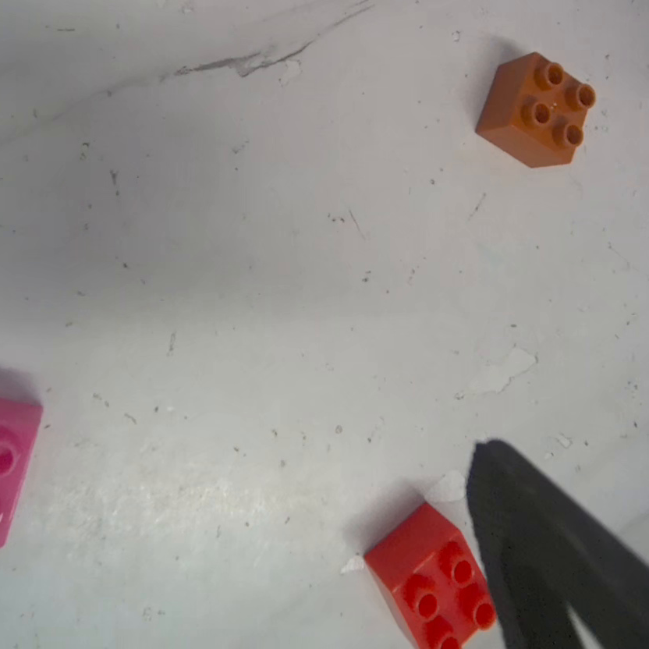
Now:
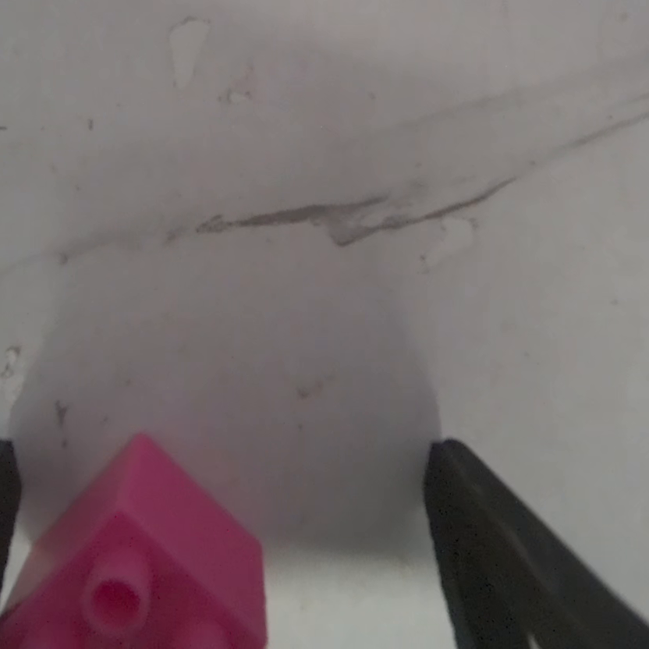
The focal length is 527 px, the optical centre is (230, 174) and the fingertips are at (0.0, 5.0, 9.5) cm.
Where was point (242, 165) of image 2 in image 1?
[194, 42]
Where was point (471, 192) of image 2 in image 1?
[296, 48]
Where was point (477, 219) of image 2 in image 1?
[300, 60]
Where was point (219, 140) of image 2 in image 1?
[183, 30]
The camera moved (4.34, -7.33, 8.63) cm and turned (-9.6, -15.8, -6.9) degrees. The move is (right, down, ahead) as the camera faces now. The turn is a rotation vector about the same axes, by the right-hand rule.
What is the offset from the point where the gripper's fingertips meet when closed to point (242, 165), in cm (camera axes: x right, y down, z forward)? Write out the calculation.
Match in image 1: (194, 42)
Lens distortion: small, but non-square pixels can throw off triangulation
Depth by eye: about 9.1 cm
Right of the camera = (x - centre x) * depth / focal length = (242 - 230) * 9.1 / 527 = 0.2 cm
Down from the camera = (y - centre y) * depth / focal length = (165 - 174) * 9.1 / 527 = -0.2 cm
Offset = (right, down, depth) - fingertips = (0.2, -0.2, 9.1) - (0.0, 5.0, 9.5) = (0.2, -5.2, -0.4) cm
Between the fingers? no
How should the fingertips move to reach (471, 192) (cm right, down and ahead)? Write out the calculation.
Match in image 1: (296, 48)
Lens distortion: small, but non-square pixels can throw off triangulation
Depth by eye: about 9.1 cm
Right of the camera = (x - centre x) * depth / focal length = (471 - 230) * 9.1 / 527 = 4.2 cm
Down from the camera = (y - centre y) * depth / focal length = (192 - 174) * 9.1 / 527 = 0.3 cm
Offset = (right, down, depth) - fingertips = (4.2, 0.3, 9.1) - (0.0, 5.0, 9.5) = (4.2, -4.7, -0.4) cm
Between the fingers? no
